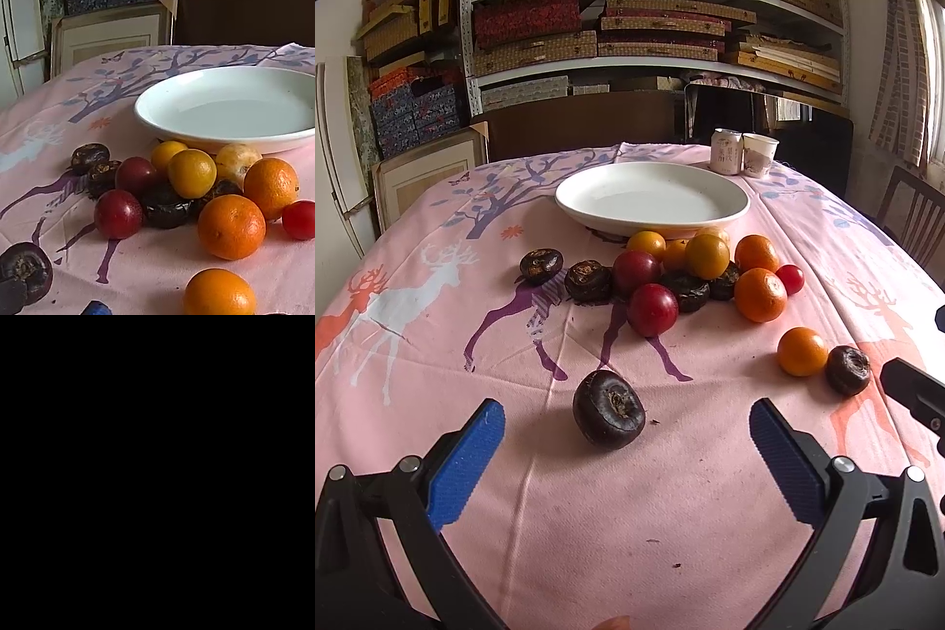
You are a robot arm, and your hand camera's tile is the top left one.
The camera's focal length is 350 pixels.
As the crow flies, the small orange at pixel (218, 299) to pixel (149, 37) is 54.3 in.
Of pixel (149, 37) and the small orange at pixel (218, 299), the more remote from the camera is pixel (149, 37).
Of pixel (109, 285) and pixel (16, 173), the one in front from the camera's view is pixel (109, 285).
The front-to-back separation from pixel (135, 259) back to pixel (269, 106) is 7.4 in.
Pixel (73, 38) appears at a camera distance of 62.5 in.
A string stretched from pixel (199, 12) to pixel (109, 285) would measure 52.1 in.
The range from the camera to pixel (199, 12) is 53.3 in.
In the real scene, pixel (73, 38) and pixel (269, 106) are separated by 53.9 in, point to point.
